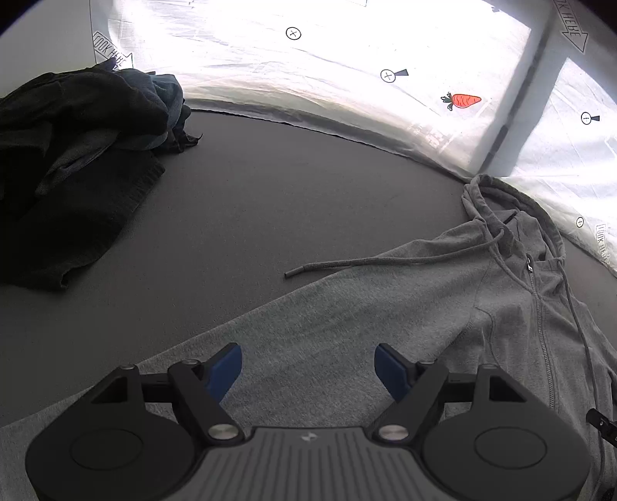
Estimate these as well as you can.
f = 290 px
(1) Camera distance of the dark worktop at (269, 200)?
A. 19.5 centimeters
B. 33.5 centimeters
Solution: B. 33.5 centimeters
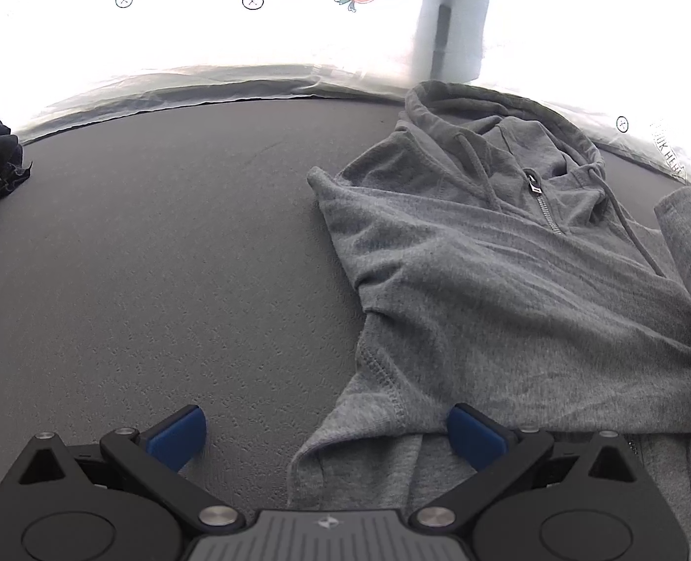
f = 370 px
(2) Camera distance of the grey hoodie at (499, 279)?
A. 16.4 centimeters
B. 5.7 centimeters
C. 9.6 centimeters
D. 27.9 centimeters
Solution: A. 16.4 centimeters
